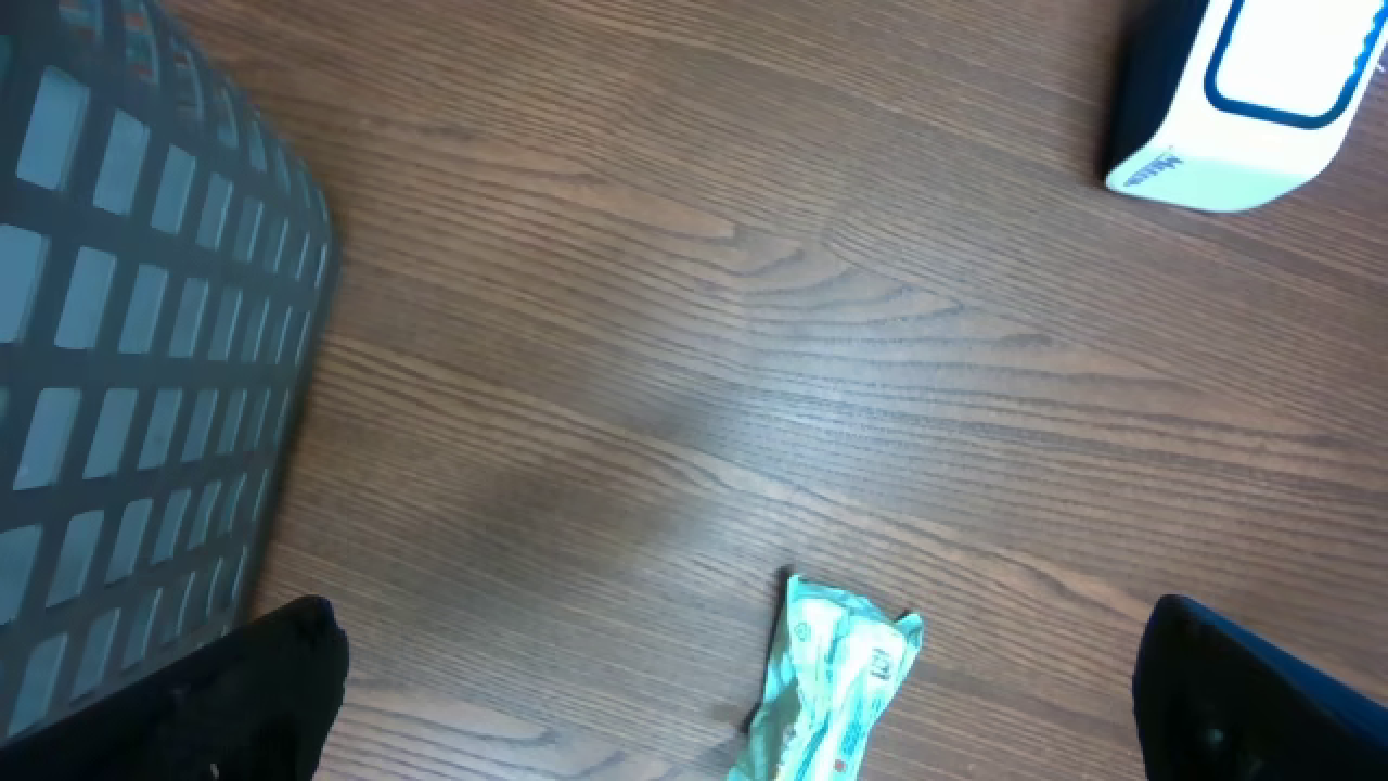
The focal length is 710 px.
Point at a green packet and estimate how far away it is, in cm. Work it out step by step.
Location: (846, 651)
Edges: (765, 678), (879, 714)
Apparent span = sqrt((879 - 765)^2 + (714 - 678)^2) = 120 px
Physical span ≈ 5.9 cm
Distance = focal length * physical span / apparent span = 710 * 5.9 / 120 = 34.9 cm
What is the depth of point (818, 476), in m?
0.380
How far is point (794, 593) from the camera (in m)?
0.358
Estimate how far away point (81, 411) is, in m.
0.184
